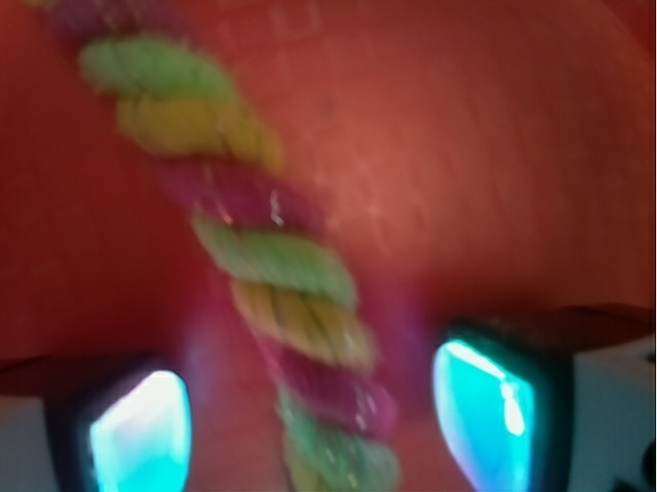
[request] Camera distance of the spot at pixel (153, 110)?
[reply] Roughly 7.4 centimetres from the viewpoint.
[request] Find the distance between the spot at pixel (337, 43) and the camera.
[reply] Maybe 7.5 centimetres.
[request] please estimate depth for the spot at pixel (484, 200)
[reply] Its depth is about 8.1 centimetres.
